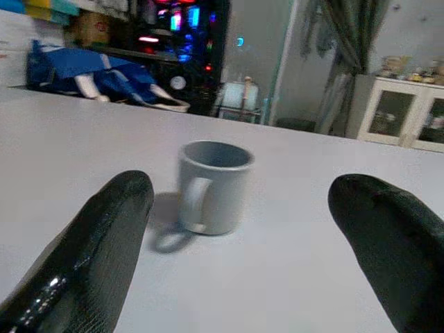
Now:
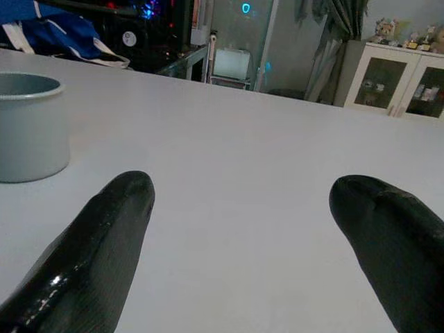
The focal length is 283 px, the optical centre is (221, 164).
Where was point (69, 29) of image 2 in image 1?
[131, 77]
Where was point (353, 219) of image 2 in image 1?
on the gripper
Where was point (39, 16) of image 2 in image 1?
[109, 67]
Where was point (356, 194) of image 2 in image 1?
on the gripper
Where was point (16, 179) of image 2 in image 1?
[227, 232]
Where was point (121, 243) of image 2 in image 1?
on the gripper
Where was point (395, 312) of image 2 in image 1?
on the gripper
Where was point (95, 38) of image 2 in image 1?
[152, 84]
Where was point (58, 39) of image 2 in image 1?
[123, 86]
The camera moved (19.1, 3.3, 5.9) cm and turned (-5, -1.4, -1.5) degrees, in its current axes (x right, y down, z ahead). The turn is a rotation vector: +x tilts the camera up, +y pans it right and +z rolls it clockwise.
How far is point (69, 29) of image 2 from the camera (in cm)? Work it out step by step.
Same point in image 1: (131, 77)
Lens distortion: small
With the camera's turn undone = (131, 77) rotated by (5, 1.4, 1.5) degrees = (139, 48)
Shift in x = 139 - 69 = 70 px
Pixels from centre = 139 - 221 = -82 px
Depth = (focal length * move right - pixels from centre * move ahead) / shift = (283 * 19.1 - (-82) * 5.9) / 70 = (5405.3 - (-483.8)) / 70 = 5889.1 / 70 = 84.1 cm
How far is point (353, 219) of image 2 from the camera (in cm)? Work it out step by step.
Same point in image 1: it moves with the camera, so can't triangulate
Depth by eye ≈ 9.0 cm
